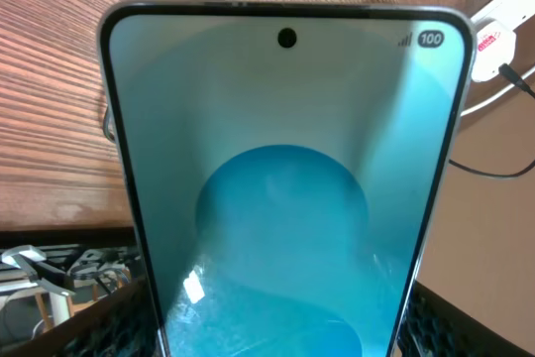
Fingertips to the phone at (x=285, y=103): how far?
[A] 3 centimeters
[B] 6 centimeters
B
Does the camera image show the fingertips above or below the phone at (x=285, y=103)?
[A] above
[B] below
B
